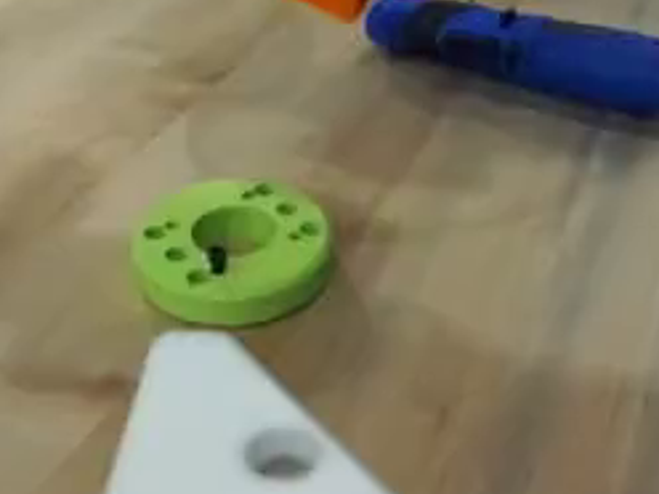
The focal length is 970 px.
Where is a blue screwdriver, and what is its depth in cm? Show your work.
Location: (612, 70)
Edges: (537, 92), (553, 19)
Apparent size = √((553 - 537)² + (92 - 19)²) = 75 px
Real size ≈ 4.3 cm
Distance from the camera = focal length × real size / apparent size = 970 × 4.3 / 75 = 55.6 cm
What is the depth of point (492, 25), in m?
0.58
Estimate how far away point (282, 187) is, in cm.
46.3
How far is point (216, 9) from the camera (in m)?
0.67
